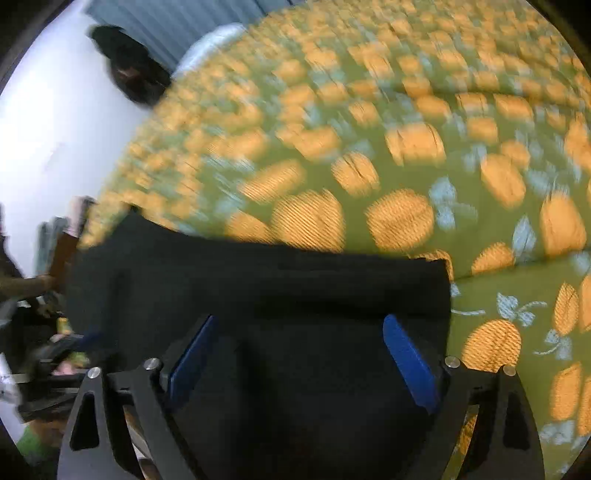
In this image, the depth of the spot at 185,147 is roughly 29.6 cm.
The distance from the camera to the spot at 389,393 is 9.5 cm.
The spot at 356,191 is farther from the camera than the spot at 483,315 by 5.6 cm.
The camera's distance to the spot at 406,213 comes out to 12.2 cm.
